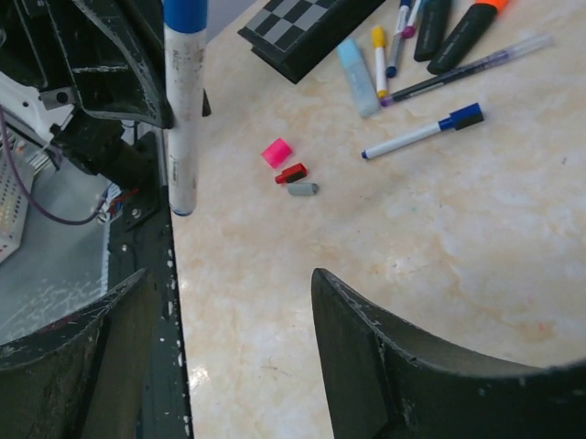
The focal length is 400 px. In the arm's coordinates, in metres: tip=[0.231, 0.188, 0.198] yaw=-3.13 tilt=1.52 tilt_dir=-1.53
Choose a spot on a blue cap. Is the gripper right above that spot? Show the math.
Blue cap: at (463, 118)
Where the gripper would land: (390, 386)
Offset right in the picture ≈ 0.111 m
Offset up in the picture ≈ 0.194 m
Picture right, in the arm's axes = (cos(yaw), sin(yaw)) = (cos(-3.13), sin(-3.13)) = (-1.000, -0.012)
Picture up, in the arm's axes = (-sin(yaw), cos(yaw)) = (0.012, -1.000)
Move = offset right × picture right + offset up × picture up = 0.111 × (-1.000, -0.012) + 0.194 × (0.012, -1.000) = (-0.109, -0.195) m
New position = tip + move = (0.231, 0.188) + (-0.109, -0.195) = (0.122, -0.007) m
Distance to move = √((-0.109)² + (-0.195)²) = 0.223 m
Lined up (within 0.02 m)? 0.223 ≥ 0.02, so no
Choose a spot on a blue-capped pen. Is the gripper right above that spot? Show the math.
Blue-capped pen: at (394, 61)
Where the gripper would land: (390, 386)
Offset right in the picture ≈ 0.080 m
Offset up in the picture ≈ 0.308 m
Picture right, in the arm's axes = (cos(yaw), sin(yaw)) = (cos(-3.13), sin(-3.13)) = (-1.000, -0.012)
Picture up, in the arm's axes = (-sin(yaw), cos(yaw)) = (0.012, -1.000)
Move = offset right × picture right + offset up × picture up = 0.080 × (-1.000, -0.012) + 0.308 × (0.012, -1.000) = (-0.076, -0.309) m
New position = tip + move = (0.231, 0.188) + (-0.076, -0.309) = (0.155, -0.121) m
Distance to move = √((-0.076)² + (-0.309)²) = 0.318 m
Lined up (within 0.02 m)? 0.318 ≥ 0.02, so no
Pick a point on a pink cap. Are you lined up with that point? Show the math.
Pink cap: at (275, 155)
Where the gripper would land: (390, 386)
Offset right in the picture ≈ -0.069 m
Offset up in the picture ≈ 0.257 m
Picture right, in the arm's axes = (cos(yaw), sin(yaw)) = (cos(-3.13), sin(-3.13)) = (-1.000, -0.012)
Picture up, in the arm's axes = (-sin(yaw), cos(yaw)) = (0.012, -1.000)
Move = offset right × picture right + offset up × picture up = -0.069 × (-1.000, -0.012) + 0.257 × (0.012, -1.000) = (0.072, -0.256) m
New position = tip + move = (0.231, 0.188) + (0.072, -0.256) = (0.303, -0.068) m
Distance to move = √(0.072² + (-0.256)²) = 0.266 m
Lined up (within 0.02 m)? 0.266 ≥ 0.02, so no
